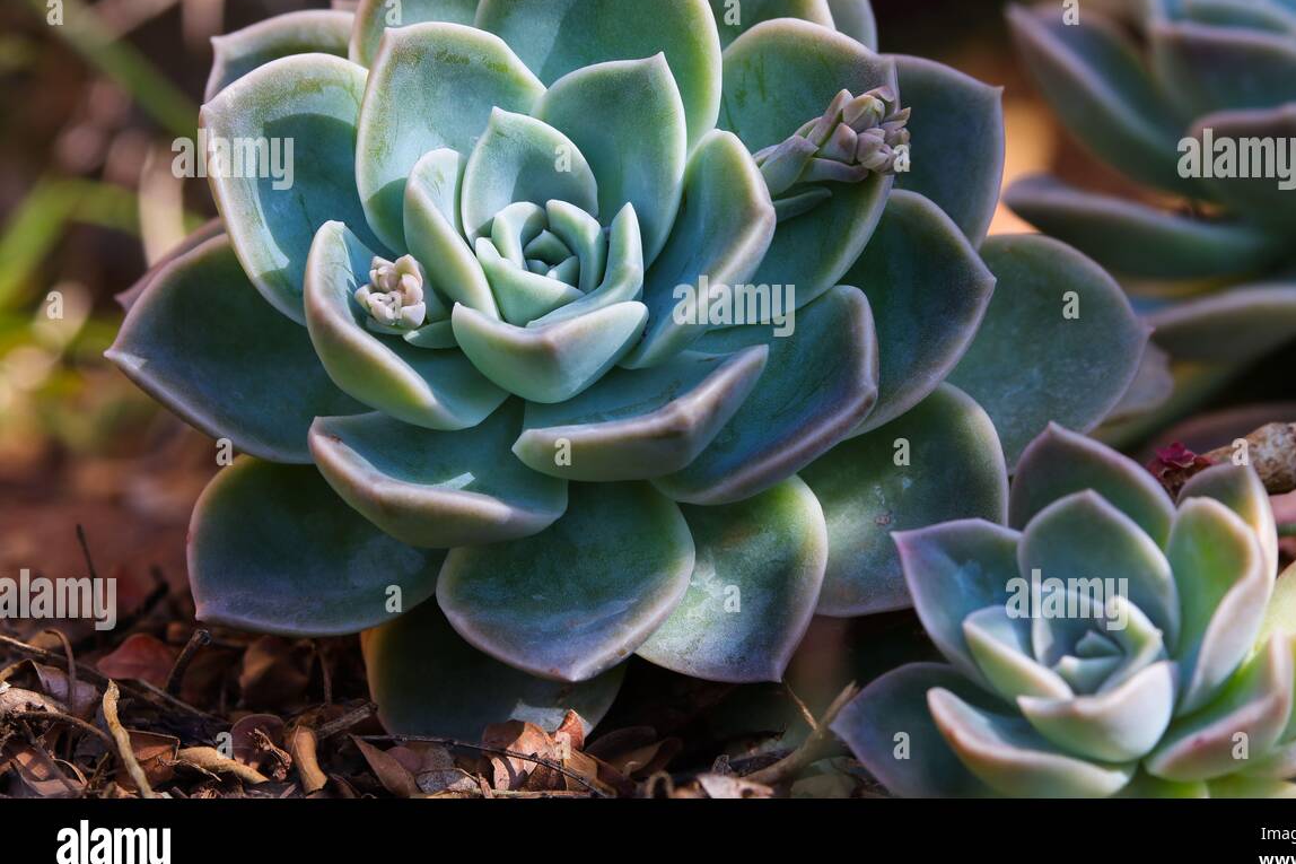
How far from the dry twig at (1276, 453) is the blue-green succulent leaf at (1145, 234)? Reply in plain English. roughly 7.4 cm
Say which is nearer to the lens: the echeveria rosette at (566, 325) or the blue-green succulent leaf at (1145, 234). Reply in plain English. Closer: the echeveria rosette
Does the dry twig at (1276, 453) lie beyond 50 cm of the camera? no
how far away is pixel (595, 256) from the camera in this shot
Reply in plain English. 30.2 cm or so.
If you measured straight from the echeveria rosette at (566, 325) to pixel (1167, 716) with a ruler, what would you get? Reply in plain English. 9.3 cm or so.
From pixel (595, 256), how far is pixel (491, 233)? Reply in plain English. I'd say 1.5 cm.
